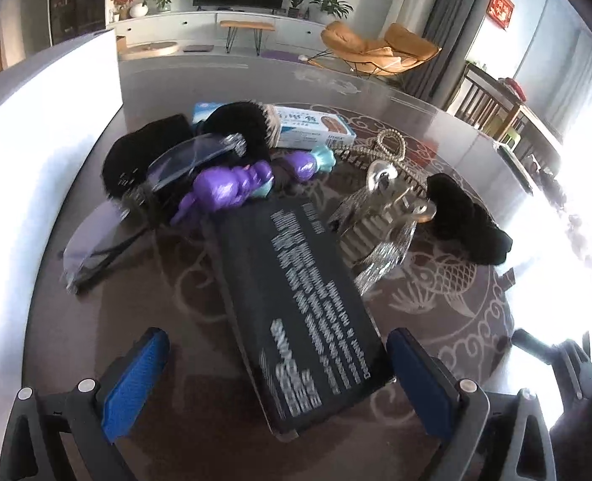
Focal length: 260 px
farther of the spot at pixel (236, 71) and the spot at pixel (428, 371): The spot at pixel (236, 71).
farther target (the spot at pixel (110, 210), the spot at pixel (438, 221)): The spot at pixel (438, 221).
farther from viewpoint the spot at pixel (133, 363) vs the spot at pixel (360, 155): The spot at pixel (360, 155).
